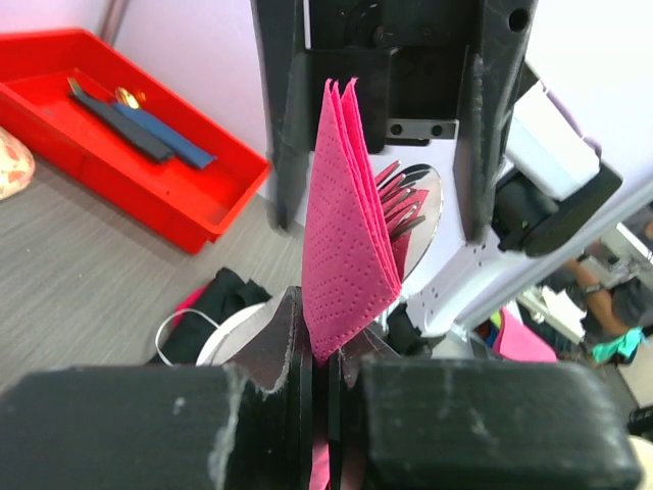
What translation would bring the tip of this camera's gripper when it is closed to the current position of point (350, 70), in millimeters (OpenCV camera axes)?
(14, -100, 35)

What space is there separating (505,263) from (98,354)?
0.496 metres

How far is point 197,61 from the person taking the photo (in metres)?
0.799

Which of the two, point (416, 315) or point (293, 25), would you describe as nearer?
point (293, 25)

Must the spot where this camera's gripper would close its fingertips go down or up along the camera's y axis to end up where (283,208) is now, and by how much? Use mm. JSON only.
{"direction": "up", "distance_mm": 32}

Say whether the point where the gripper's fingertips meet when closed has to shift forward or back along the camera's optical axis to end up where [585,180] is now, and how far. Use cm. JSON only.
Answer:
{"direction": "forward", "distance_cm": 26.4}

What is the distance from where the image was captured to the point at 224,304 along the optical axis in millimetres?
558

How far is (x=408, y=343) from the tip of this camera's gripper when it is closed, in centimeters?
51.1

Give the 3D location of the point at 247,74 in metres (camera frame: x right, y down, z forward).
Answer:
(-0.159, -0.344, 0.794)

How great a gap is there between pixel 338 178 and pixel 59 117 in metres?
0.748

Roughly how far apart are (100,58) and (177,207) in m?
0.411

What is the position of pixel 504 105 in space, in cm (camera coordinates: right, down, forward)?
(6.2, -5.0, 14.0)

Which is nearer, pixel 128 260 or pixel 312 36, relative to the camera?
pixel 312 36

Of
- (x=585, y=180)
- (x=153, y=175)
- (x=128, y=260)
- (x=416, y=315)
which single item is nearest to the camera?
(x=585, y=180)

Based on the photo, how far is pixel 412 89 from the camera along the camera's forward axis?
0.194 metres

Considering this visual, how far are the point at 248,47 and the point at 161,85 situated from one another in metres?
0.183

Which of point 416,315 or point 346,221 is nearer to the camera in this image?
point 346,221

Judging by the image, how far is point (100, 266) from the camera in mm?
523

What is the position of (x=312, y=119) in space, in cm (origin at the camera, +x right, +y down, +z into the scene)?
(-0.7, -6.0, 18.8)

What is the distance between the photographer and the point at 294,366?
7.8 cm

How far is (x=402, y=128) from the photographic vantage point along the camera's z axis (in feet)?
0.666

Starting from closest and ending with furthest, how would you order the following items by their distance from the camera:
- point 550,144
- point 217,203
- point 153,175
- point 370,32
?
point 370,32, point 550,144, point 153,175, point 217,203

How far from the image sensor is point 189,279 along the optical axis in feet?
1.957

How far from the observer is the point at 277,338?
0.309 ft

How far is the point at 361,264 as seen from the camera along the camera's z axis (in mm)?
83

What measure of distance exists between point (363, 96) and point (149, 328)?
1.430 feet

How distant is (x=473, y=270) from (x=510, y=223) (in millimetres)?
84
